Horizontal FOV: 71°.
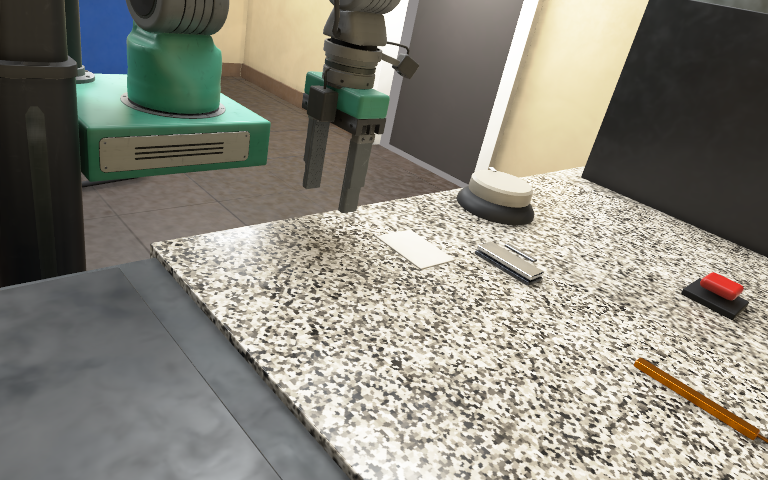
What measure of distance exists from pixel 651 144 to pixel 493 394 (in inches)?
31.53

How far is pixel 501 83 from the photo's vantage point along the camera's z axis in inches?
123.25

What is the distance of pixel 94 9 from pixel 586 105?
293.7 cm

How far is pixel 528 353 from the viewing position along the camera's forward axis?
1.828 feet

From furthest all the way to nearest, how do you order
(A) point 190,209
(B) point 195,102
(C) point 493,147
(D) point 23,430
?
(C) point 493,147 → (A) point 190,209 → (B) point 195,102 → (D) point 23,430

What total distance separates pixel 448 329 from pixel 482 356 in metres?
0.048

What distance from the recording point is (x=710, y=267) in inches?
34.26

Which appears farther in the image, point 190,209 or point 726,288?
point 190,209

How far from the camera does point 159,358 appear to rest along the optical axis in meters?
0.446

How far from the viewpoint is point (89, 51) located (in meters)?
3.353

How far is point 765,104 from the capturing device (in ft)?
3.051

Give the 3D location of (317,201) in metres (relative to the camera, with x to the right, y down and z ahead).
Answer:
(-0.365, -0.211, 2.960)

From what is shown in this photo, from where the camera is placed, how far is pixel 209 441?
38.4 cm

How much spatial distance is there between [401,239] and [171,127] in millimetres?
383

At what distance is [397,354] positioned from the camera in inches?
20.20

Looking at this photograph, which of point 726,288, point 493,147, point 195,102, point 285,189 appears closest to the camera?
point 726,288

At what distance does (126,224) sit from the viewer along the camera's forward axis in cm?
233.9

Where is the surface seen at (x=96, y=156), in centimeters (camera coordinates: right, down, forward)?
(-39.7, -11.5, 74.4)

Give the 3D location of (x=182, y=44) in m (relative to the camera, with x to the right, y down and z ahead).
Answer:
(-0.308, -0.298, 0.823)

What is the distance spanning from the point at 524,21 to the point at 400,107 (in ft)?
4.222

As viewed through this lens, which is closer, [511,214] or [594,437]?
[594,437]

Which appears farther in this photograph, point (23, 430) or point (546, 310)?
point (546, 310)

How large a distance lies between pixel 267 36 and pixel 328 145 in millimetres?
1616
